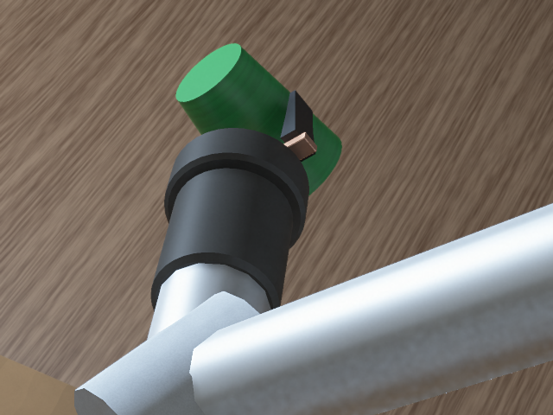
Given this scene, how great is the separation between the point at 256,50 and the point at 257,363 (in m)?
2.31

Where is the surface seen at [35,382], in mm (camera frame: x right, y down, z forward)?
(-204, 148, 1110)

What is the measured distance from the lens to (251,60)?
0.78 m

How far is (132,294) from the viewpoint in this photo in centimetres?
237.6

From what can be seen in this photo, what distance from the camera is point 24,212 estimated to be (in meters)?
2.52

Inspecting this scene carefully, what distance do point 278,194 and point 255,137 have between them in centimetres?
3.6

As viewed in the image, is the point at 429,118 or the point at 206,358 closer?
the point at 206,358

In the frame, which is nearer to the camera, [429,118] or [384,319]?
[384,319]

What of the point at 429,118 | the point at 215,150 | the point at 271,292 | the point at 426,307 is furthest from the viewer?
the point at 429,118

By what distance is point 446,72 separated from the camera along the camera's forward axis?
2768 millimetres

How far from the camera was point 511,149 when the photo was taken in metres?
2.60

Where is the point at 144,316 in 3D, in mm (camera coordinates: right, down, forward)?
(-235, 195, 2340)

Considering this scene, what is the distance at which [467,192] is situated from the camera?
2.53m

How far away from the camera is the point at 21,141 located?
2.66 meters

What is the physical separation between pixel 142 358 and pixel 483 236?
0.17 m

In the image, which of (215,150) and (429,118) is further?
(429,118)

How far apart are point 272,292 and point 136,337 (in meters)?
1.68

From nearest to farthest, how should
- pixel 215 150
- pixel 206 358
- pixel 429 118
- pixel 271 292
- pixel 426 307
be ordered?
pixel 426 307, pixel 206 358, pixel 271 292, pixel 215 150, pixel 429 118

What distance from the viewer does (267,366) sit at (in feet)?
1.82

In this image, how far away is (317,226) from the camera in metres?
2.48

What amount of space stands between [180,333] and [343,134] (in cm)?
206.4

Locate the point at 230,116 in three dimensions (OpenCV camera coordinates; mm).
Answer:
(-27, -53, 766)

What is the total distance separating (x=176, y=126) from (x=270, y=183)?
6.505ft
